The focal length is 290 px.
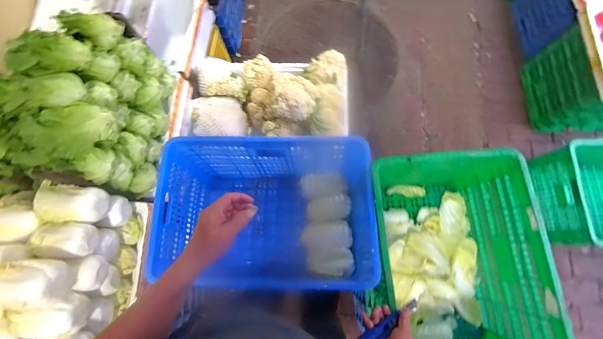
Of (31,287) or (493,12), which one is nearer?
(31,287)

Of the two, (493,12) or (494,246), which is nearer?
(494,246)

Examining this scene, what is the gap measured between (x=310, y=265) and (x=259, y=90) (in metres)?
0.683

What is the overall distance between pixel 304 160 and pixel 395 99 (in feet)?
2.771

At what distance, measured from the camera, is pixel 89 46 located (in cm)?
76.9

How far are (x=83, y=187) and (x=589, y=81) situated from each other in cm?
186.4

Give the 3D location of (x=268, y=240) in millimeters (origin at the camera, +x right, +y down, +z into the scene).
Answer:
(-125, 266, 1089)

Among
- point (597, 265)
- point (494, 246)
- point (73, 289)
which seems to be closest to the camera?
point (73, 289)

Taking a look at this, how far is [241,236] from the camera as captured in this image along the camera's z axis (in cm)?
111.4

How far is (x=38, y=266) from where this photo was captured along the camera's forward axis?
62.5 centimetres

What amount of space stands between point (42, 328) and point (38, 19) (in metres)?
1.039

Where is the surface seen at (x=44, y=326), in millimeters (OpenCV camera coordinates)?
(-647, 394, 735)

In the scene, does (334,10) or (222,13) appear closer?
(222,13)

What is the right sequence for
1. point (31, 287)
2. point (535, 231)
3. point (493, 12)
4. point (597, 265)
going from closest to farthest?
point (31, 287) < point (535, 231) < point (597, 265) < point (493, 12)

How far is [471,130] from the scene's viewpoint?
1.557m

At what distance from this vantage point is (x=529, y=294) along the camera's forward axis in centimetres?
77.0

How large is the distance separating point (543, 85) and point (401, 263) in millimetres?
1202

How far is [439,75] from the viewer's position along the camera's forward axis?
164.3 cm

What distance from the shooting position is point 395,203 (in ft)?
3.589

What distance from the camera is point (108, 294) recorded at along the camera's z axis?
0.774 meters

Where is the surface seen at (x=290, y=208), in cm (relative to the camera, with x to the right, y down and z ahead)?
(-4.3, 14.8, 111.5)

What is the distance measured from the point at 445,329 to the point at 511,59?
1418mm

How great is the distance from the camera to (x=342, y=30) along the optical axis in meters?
1.792
